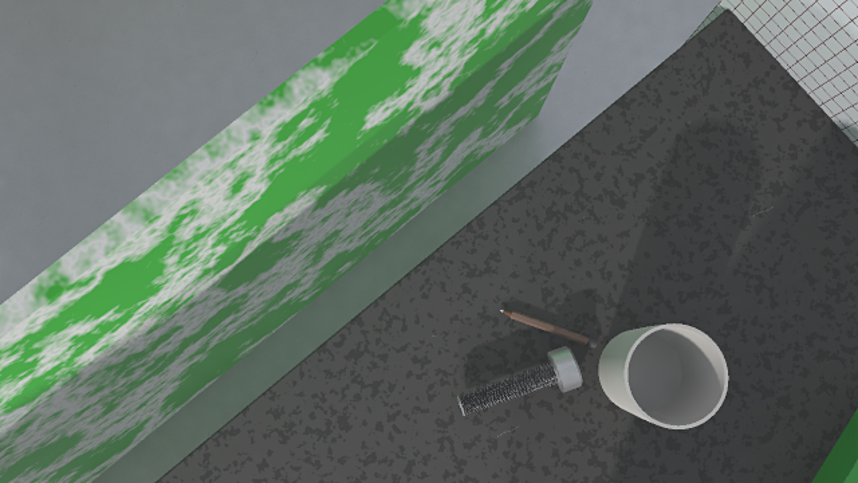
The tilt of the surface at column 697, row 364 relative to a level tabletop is 88°.
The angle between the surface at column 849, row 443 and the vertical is 0°.
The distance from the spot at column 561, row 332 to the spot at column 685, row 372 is 115 mm.
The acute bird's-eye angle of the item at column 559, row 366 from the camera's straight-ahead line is 71°.
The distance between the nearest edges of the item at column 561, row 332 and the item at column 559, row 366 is 11 mm.
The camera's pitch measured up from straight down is 7°.
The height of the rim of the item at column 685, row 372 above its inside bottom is 96 mm.
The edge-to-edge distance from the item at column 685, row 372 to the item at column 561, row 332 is 8 mm.
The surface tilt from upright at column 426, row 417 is 90°.
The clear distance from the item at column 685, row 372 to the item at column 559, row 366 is 20 mm.
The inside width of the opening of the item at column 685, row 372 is 76 mm.
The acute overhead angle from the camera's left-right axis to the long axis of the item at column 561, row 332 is 20°.
